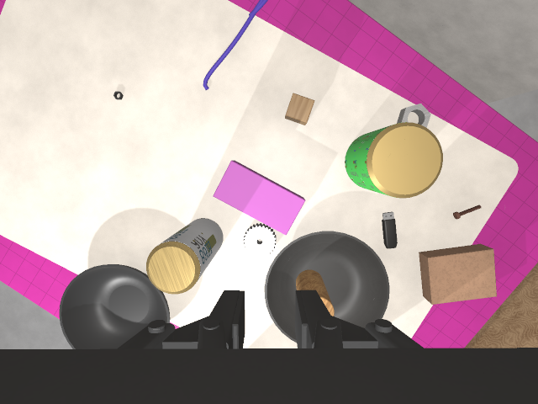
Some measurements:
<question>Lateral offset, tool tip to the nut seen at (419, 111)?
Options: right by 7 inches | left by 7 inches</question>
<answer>right by 7 inches</answer>
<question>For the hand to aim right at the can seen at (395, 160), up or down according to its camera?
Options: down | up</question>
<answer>up</answer>
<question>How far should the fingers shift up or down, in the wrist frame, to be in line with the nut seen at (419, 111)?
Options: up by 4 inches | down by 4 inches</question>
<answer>up by 4 inches</answer>
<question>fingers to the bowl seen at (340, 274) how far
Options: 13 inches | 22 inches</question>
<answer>13 inches</answer>
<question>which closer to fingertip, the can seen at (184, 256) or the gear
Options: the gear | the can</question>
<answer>the can</answer>
